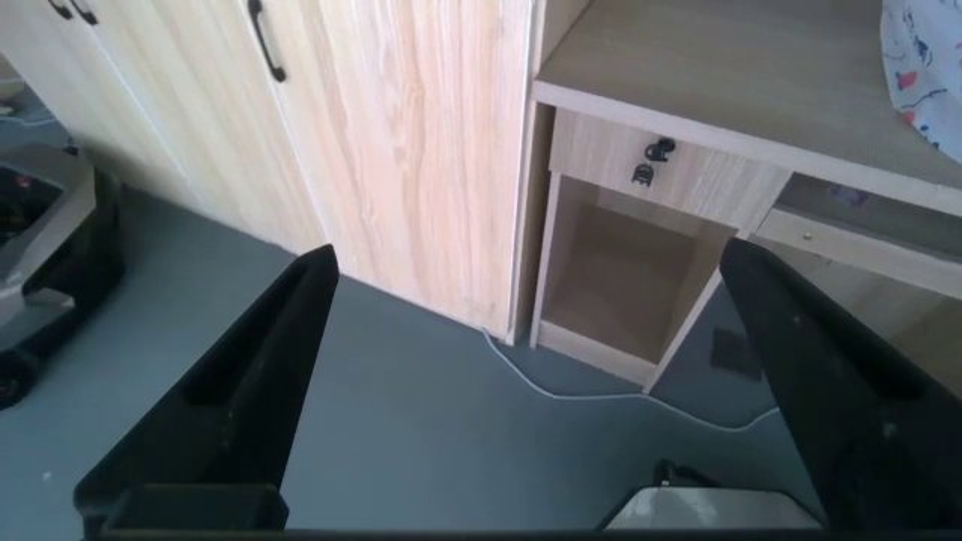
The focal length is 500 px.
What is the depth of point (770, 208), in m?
0.649
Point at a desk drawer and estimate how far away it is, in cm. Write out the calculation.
Pixel: (713, 185)
Edge pixels: (553, 141), (772, 201)
Apparent size = sqrt((772 - 553)^2 + (201 - 141)^2) = 227 px
Physical size: about 29.6 cm
Distance = focal length * physical size / apparent size = 500 * 29.6 / 227 = 65.2 cm
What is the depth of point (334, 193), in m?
0.974
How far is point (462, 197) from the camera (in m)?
0.834
